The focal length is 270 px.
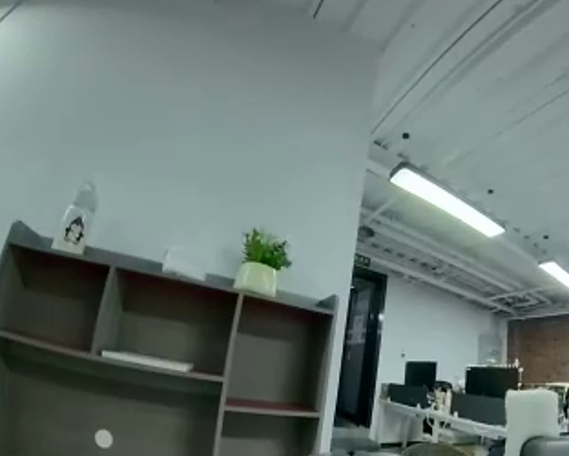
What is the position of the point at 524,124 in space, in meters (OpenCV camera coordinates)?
(1.598, -0.868, 1.558)

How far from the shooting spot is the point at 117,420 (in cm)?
55.6

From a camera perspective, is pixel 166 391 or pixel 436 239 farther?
pixel 436 239

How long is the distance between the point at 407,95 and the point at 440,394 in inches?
110.39

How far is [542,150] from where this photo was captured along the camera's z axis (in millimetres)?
1628

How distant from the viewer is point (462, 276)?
3702 millimetres

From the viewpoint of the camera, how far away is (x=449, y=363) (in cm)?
354.1

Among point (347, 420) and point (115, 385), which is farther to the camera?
point (347, 420)

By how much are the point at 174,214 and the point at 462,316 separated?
15.926ft

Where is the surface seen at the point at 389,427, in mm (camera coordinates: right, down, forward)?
(1367, 2654, 2837)

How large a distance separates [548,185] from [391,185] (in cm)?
144.2

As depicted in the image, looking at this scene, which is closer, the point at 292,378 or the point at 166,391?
the point at 166,391

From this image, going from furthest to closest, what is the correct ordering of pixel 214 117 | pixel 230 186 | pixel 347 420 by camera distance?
pixel 347 420
pixel 214 117
pixel 230 186

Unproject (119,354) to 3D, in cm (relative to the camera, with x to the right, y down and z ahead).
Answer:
(-37.5, 24.8, 53.5)

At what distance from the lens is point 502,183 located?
2.075 meters

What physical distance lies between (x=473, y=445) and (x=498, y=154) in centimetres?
276.0

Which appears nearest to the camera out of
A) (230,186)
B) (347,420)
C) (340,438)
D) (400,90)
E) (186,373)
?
(186,373)

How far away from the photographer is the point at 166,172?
2.841 feet

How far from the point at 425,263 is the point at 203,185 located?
3749mm

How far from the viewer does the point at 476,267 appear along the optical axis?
3235 mm

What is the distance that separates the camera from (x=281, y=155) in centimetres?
99.6

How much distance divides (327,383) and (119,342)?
1.816ft

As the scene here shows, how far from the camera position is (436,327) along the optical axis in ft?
12.344
